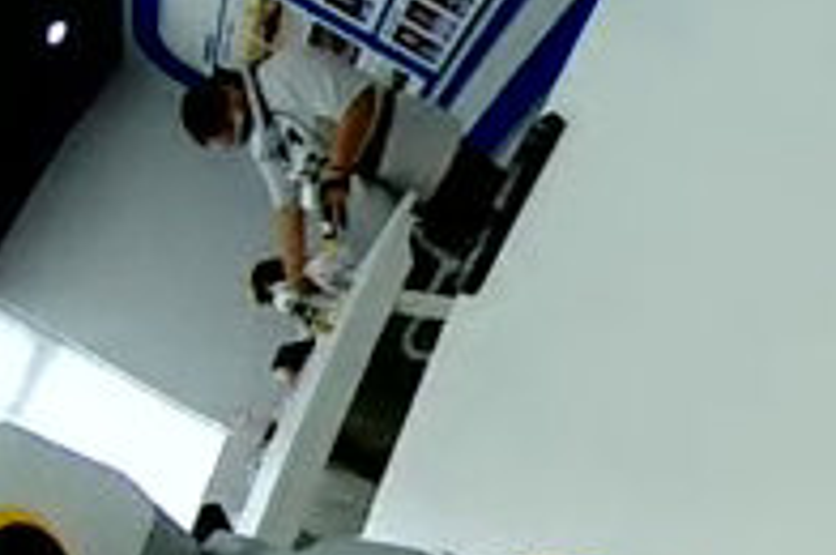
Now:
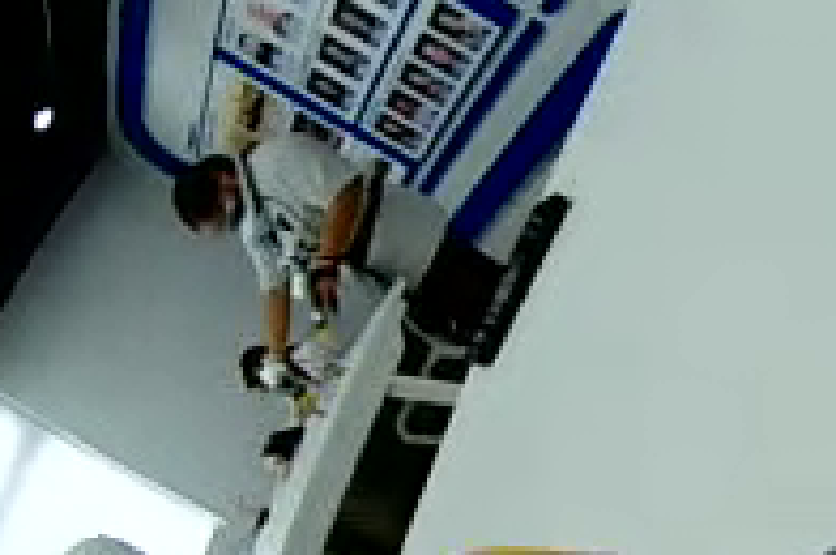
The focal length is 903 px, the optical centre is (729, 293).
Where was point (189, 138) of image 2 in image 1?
[206, 49]
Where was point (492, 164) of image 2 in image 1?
[511, 76]
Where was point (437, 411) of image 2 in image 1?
[434, 329]
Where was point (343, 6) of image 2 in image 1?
out of view
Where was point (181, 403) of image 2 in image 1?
[194, 315]
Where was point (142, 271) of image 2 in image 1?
[158, 181]
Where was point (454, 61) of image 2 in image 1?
out of view
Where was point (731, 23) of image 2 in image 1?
out of view
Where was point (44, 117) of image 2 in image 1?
[57, 31]
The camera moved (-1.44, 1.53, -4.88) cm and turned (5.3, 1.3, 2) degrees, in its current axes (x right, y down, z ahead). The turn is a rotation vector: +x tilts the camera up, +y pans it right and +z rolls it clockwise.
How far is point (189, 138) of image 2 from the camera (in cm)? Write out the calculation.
Same point in image 1: (206, 49)
Lens distortion: too large to triangulate
Depth by eye ≈ 389.9 cm
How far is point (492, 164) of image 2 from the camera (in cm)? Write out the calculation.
Same point in image 1: (511, 76)
Lens distortion: too large to triangulate
Depth by eye ≈ 360.1 cm
